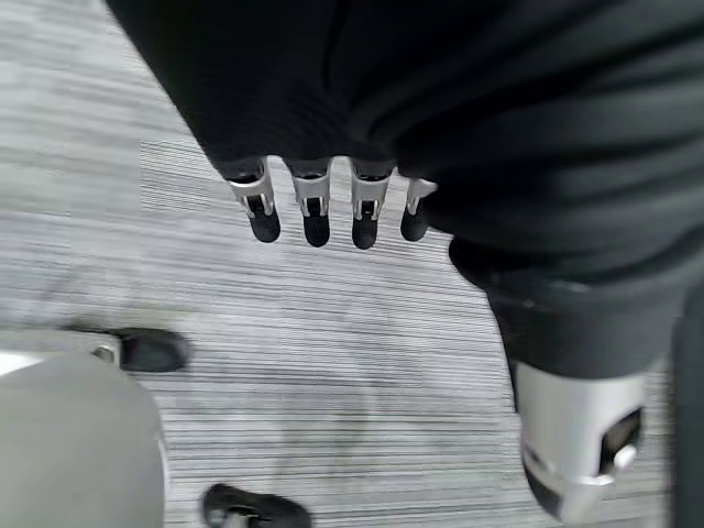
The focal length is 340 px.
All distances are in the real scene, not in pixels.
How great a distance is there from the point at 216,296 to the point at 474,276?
22.66 inches

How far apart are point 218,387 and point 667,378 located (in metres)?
0.99

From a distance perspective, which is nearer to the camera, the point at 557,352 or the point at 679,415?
the point at 557,352

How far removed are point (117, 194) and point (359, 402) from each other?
543 mm

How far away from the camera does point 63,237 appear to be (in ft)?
1.77

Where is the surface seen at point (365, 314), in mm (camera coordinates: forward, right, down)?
(644, 14, 54)

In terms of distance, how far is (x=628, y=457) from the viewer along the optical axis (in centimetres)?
8.5

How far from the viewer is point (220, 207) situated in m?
0.60

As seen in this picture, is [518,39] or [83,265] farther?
[83,265]

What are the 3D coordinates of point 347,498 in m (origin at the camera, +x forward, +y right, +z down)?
(0.614, -0.020, 0.381)

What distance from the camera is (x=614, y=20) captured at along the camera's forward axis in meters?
0.04

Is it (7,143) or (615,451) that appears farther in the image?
(7,143)

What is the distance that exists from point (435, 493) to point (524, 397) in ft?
2.22

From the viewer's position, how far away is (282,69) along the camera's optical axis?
6.3cm

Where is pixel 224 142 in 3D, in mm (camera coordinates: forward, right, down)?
(90, -35, -38)

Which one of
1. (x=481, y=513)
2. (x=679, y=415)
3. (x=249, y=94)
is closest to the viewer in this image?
(x=249, y=94)

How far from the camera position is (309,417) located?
0.61m

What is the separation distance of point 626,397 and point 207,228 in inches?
24.26

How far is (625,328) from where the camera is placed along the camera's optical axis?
0.07m

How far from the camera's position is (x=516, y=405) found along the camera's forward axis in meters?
0.10

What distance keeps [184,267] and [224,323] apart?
0.12 metres

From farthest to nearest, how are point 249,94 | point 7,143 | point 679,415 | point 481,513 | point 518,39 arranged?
point 679,415, point 481,513, point 7,143, point 249,94, point 518,39

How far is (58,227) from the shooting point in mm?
539
